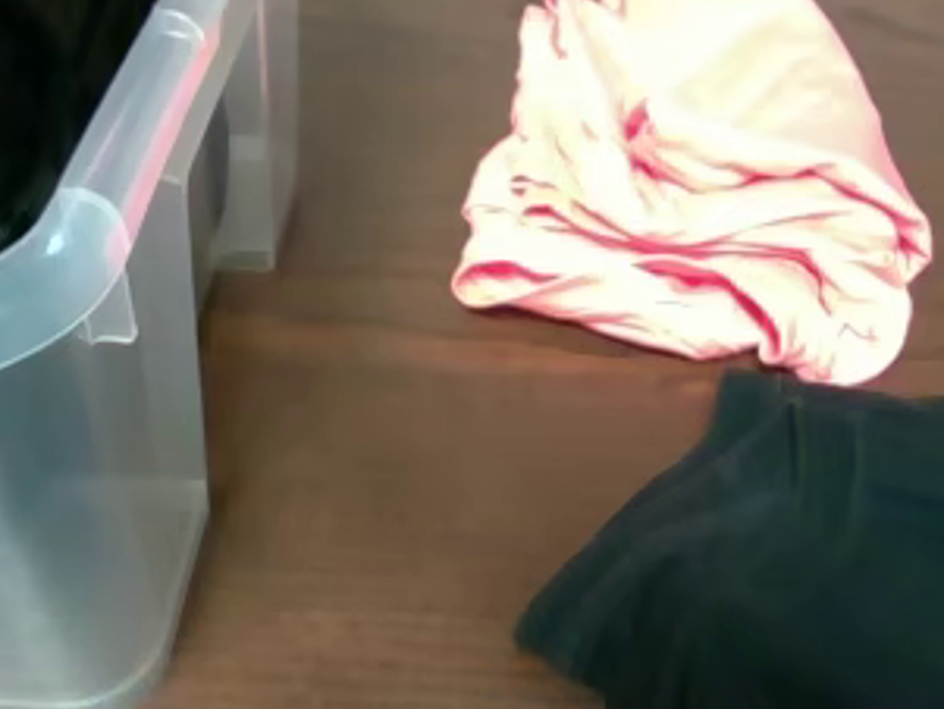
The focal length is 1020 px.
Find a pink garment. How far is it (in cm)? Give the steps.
Location: (691, 211)
Edge pixels: (511, 118), (921, 212)
Size in the image = √((921 − 511)² + (212 − 118)²) = 421 px
Physical size ≈ 14.5 cm
Distance from the camera = focal length × physical size ÷ size in the image = 1020 × 14.5 ÷ 421 = 35.1 cm
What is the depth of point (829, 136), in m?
0.348
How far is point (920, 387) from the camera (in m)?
0.319
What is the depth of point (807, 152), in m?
0.333
